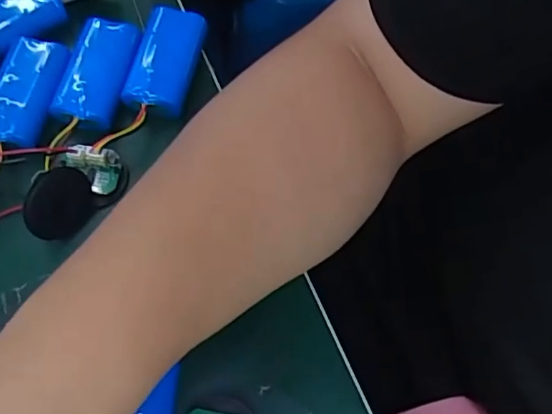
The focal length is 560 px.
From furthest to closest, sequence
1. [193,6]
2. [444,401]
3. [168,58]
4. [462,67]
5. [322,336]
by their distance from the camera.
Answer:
[193,6] → [444,401] → [168,58] → [322,336] → [462,67]

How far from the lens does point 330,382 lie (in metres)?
0.273

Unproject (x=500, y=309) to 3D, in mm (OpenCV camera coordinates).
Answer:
(143, 66, 370)

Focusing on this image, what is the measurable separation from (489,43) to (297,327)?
155 millimetres

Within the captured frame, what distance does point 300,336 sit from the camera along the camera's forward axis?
277 millimetres

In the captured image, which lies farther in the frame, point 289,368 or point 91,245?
point 289,368

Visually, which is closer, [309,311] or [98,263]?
[98,263]

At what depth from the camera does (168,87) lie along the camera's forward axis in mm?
313

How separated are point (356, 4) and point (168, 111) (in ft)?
0.377

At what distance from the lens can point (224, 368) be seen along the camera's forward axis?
26.5cm

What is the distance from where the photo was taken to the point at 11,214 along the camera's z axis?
289mm

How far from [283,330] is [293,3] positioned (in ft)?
1.984

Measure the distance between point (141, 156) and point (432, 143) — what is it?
0.543ft

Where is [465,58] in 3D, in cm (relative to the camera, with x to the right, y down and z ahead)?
(8.1, -6.4, 24.9)

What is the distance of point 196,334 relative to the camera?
0.720 ft

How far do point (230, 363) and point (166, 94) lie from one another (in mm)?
149

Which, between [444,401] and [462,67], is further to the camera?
[444,401]

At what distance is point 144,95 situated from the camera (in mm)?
309

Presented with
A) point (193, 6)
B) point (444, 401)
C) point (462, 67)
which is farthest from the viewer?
point (193, 6)

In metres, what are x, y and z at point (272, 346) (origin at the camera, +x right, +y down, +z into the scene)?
(-0.002, 0.068, 0.273)

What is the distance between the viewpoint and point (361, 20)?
0.273 m

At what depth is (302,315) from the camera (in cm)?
27.9

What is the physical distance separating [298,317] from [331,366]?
0.028 meters
